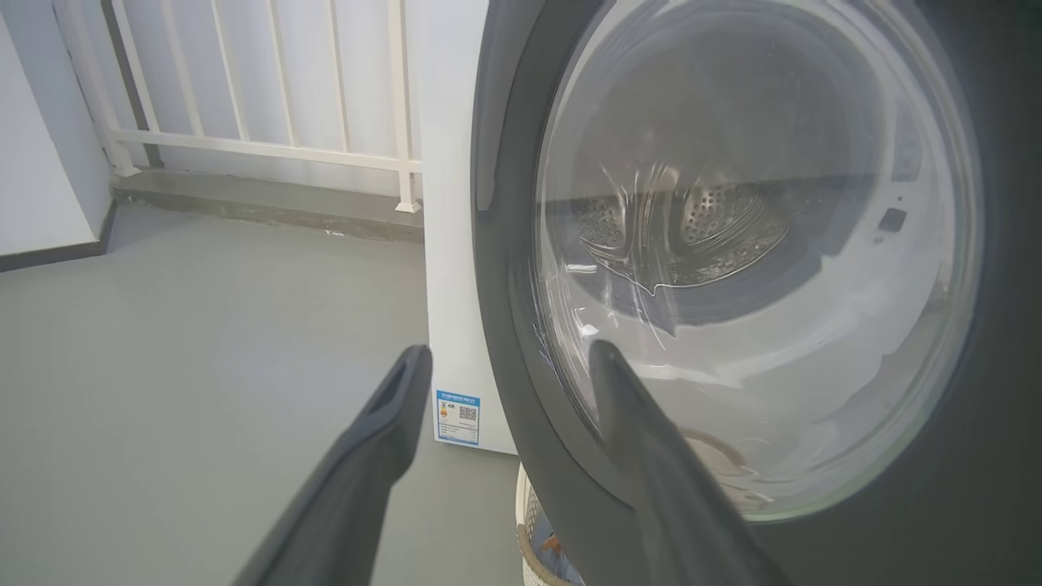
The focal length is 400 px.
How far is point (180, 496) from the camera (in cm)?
52.3
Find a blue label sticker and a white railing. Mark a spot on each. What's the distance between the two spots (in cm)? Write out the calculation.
Blue label sticker: pixel (457, 408), depth ≈ 60.3 cm
White railing: pixel (363, 161), depth ≈ 108.5 cm
Gap in the image plane ≈ 61.6 cm
Depth gap = 108.5 - 60.3 = 48.2 cm
Straight-line distance = √(gap in the image plane² + depth gap²) = √(61.6² + 48.2²) = 78.2 cm
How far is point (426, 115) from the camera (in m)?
0.395
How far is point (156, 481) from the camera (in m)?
0.534
